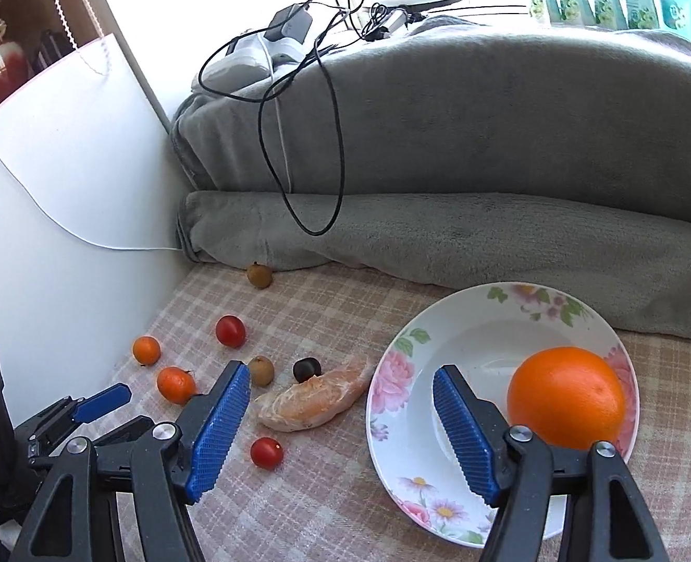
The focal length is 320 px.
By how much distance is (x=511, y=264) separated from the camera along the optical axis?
21.9cm

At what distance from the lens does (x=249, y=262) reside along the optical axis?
1.271 ft

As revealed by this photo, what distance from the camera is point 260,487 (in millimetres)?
200

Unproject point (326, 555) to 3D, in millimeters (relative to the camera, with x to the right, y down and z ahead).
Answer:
(-11, 176, 150)

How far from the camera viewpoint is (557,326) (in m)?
0.190

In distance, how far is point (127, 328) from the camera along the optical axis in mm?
392

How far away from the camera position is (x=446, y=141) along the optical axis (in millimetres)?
225

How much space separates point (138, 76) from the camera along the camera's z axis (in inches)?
12.73

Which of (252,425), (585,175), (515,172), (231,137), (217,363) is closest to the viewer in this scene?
(585,175)

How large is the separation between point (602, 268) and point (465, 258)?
113 mm

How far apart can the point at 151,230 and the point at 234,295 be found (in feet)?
0.595

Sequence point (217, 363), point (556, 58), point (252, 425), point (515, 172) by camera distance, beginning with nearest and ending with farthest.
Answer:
point (556, 58) → point (515, 172) → point (252, 425) → point (217, 363)

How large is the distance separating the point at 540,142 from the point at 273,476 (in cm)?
31.3

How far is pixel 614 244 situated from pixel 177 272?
53.8cm

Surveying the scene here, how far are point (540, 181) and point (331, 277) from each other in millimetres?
222

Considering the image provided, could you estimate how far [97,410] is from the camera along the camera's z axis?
0.190 m

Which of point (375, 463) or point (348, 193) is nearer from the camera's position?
point (375, 463)

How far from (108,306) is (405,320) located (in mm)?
398

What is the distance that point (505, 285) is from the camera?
21.7 centimetres

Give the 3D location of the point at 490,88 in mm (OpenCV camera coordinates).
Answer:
(100, -132, 175)

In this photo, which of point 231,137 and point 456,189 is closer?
point 456,189

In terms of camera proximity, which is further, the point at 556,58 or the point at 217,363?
the point at 217,363

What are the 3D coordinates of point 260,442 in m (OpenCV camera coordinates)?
(-0.062, 0.119, 0.210)
